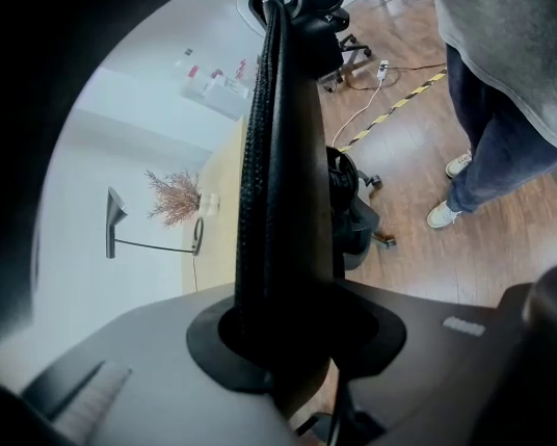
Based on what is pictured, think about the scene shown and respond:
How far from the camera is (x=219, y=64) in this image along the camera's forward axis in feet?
5.623

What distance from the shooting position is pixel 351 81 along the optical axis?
913mm

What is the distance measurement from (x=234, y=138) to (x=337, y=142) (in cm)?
79.3

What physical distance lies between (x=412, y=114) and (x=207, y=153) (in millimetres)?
1590

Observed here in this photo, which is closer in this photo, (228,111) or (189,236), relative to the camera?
(189,236)

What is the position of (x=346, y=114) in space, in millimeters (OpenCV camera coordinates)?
(517, -823, 963)

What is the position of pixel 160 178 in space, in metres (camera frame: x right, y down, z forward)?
(-0.997, -0.344, 1.127)

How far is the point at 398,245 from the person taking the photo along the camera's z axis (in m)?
0.705

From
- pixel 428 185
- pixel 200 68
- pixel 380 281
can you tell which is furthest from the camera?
pixel 200 68

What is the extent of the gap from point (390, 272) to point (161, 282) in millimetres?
1511

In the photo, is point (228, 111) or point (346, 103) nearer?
point (346, 103)

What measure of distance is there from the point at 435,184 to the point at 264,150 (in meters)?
0.952

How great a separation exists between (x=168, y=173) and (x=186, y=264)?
2.619ft

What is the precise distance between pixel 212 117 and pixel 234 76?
4.609ft

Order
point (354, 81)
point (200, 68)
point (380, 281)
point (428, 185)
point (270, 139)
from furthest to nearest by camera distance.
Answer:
point (200, 68), point (354, 81), point (380, 281), point (428, 185), point (270, 139)

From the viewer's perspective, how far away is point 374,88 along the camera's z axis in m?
0.775

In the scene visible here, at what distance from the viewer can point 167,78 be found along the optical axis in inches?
40.29

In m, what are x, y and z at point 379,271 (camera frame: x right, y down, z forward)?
(0.557, 0.289, 0.771)

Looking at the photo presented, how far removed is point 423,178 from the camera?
1.993ft

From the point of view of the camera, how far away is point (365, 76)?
2.686ft

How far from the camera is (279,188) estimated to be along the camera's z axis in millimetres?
67

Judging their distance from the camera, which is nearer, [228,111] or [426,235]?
[426,235]

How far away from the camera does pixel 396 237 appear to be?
71.6 cm
